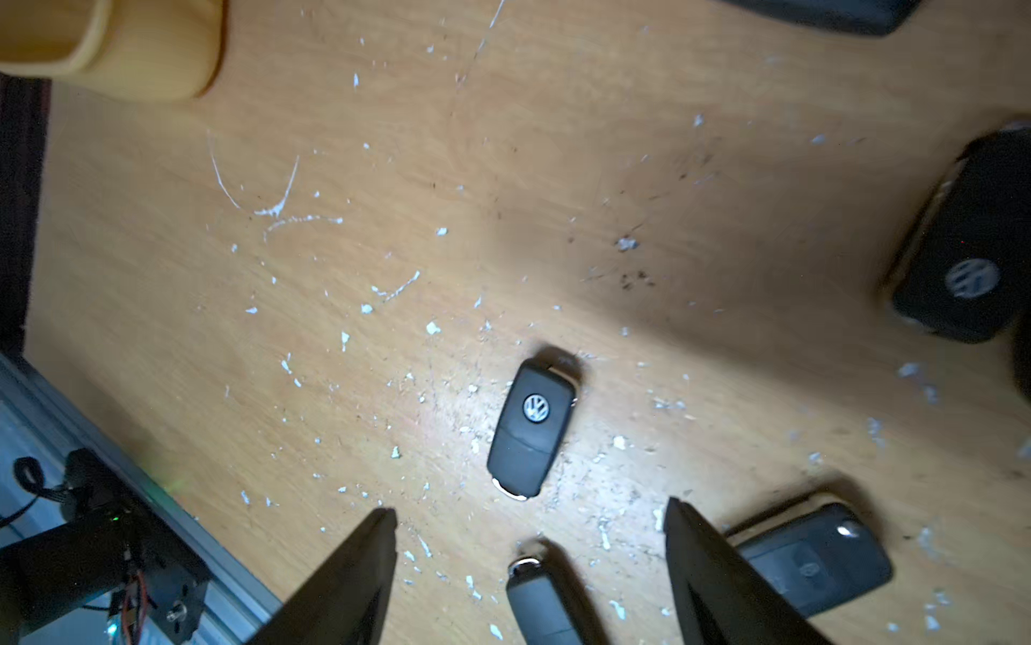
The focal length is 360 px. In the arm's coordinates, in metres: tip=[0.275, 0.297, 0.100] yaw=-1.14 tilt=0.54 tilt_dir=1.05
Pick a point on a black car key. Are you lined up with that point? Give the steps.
Black car key: pixel (542, 395)
Where the gripper would land: (585, 420)
Error right in the picture ≈ -0.018 m
Error up in the picture ≈ 0.015 m
Picture right, in the arm's axes = (cos(yaw), sin(yaw)) = (cos(-1.14), sin(-1.14)) = (0.418, -0.909)
Picture up, in the arm's axes = (-sin(yaw), cos(yaw)) = (0.909, 0.418)
Move = error right * picture right + error up * picture up = -0.018 * (0.418, -0.909) + 0.015 * (0.909, 0.418) = (0.006, 0.023) m
New position = tip + move = (0.275, 0.297) + (0.006, 0.023) = (0.281, 0.320) m
Length of the move = sqrt(0.006^2 + 0.023^2) = 0.024 m
Lined up (within 0.02 m)? 0.024 >= 0.02, so no
